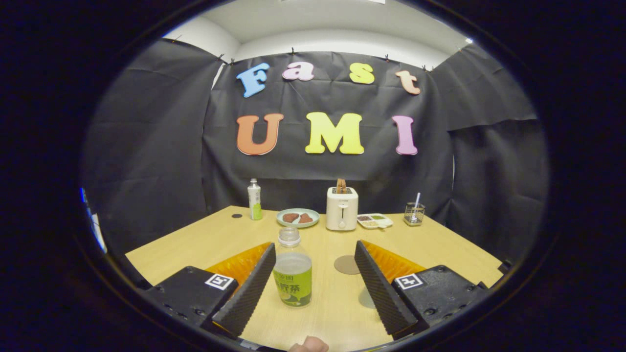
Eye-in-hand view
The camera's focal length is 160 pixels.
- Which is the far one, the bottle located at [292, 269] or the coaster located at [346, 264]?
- The coaster.
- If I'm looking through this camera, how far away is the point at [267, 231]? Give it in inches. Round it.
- 22 inches.
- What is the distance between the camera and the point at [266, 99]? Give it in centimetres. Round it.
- 90 centimetres.
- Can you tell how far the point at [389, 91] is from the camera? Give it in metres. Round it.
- 0.87 metres.
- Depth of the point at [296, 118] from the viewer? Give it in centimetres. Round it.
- 91 centimetres.
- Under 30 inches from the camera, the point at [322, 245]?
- Yes.
